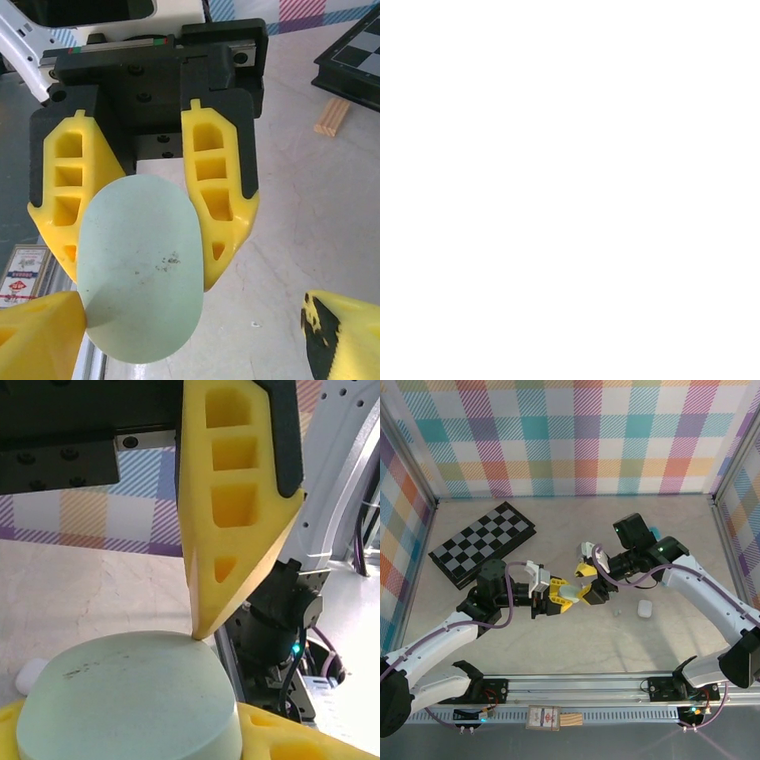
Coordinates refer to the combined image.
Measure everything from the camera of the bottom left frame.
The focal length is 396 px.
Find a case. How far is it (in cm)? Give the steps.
Pixel: (123, 720)
Edges: (17, 725), (239, 725)
Apparent size = 239 − 17 = 222 px
Real size ≈ 3.6 cm
Depth = focal length × real size / apparent size = 396 × 3.6 / 222 = 6.4 cm
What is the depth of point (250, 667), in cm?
46.4
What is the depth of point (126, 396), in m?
0.12
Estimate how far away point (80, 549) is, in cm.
68.7
